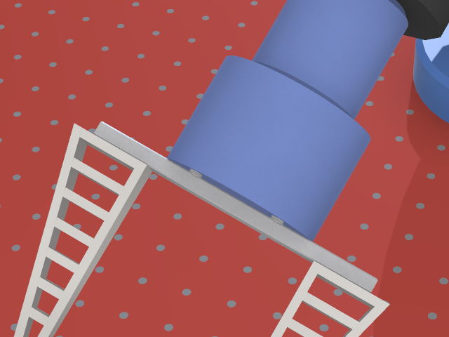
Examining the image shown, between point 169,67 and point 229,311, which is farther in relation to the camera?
point 169,67

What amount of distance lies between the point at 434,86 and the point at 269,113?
37.4cm

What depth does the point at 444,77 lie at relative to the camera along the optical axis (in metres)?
0.805

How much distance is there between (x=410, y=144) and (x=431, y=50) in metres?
0.063

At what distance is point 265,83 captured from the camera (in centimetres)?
46.2

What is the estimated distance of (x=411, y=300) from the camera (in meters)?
0.719

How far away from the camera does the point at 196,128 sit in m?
0.472

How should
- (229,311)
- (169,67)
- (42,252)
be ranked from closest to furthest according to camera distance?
(42,252), (229,311), (169,67)

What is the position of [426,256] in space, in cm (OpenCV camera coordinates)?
(11.6, 5.1, 74.2)

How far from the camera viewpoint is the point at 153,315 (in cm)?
71.7

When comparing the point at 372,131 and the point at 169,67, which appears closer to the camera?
the point at 372,131

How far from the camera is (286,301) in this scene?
72.1cm

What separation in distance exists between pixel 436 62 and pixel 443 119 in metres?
0.037

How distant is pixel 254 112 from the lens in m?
0.461

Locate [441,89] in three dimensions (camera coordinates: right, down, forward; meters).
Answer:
(0.136, -0.049, 0.808)

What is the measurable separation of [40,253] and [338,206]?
0.324 m

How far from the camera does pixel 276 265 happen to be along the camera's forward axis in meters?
0.741

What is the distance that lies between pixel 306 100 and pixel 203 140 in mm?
40

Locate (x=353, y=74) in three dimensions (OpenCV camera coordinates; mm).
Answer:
(47, -34, 474)

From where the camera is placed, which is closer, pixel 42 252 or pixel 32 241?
pixel 42 252

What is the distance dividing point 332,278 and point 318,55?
0.081m

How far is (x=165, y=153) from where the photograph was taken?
0.813m

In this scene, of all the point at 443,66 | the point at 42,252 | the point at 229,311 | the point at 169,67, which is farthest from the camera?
the point at 169,67
